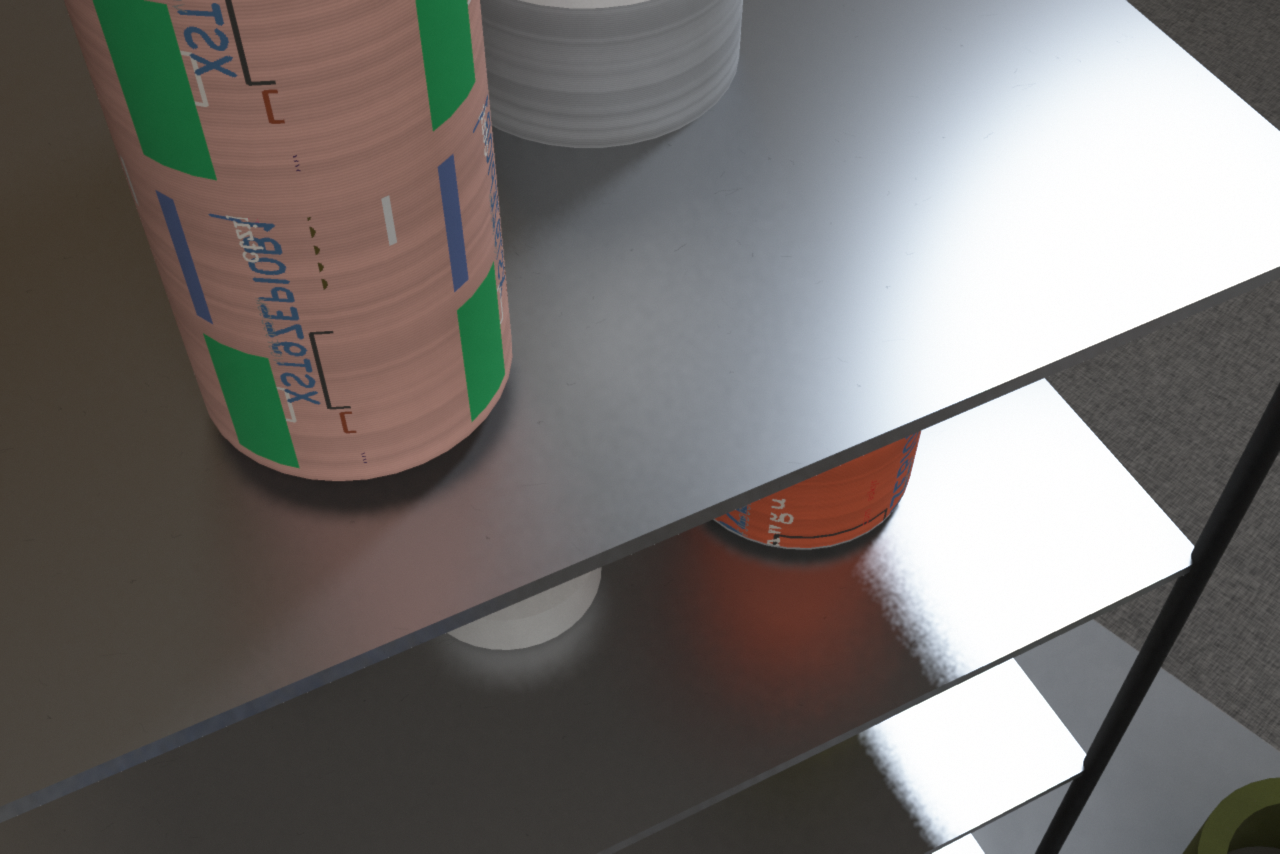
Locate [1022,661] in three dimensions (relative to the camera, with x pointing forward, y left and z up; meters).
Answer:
(0.760, -0.192, -0.118)

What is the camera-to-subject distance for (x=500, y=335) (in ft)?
0.973

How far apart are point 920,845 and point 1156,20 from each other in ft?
5.871

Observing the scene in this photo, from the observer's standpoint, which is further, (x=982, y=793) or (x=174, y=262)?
(x=982, y=793)

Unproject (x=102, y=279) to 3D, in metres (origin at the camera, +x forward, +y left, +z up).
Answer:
(0.335, 0.119, 0.033)

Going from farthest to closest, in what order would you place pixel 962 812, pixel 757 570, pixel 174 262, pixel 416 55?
pixel 962 812 > pixel 757 570 > pixel 174 262 > pixel 416 55

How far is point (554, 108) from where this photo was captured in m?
0.354

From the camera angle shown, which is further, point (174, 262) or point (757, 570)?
point (757, 570)

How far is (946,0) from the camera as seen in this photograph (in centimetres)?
40.0

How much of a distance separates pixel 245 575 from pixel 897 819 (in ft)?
1.104

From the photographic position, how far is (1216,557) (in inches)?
17.72

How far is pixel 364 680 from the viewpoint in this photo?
43.1 cm

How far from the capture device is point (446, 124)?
0.797 feet

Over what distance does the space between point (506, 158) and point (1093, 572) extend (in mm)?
221

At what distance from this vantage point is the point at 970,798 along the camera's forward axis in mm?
559

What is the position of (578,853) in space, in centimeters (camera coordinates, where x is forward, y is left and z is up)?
(39.9, 1.6, -11.3)

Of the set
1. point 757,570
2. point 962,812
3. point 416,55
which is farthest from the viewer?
point 962,812

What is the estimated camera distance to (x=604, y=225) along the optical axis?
1.135 ft

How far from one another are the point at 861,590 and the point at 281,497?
0.207 m

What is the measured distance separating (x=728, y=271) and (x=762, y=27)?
8.9 cm

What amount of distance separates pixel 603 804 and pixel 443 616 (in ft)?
0.476

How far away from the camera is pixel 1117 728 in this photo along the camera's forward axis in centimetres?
53.6

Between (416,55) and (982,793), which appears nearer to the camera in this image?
(416,55)
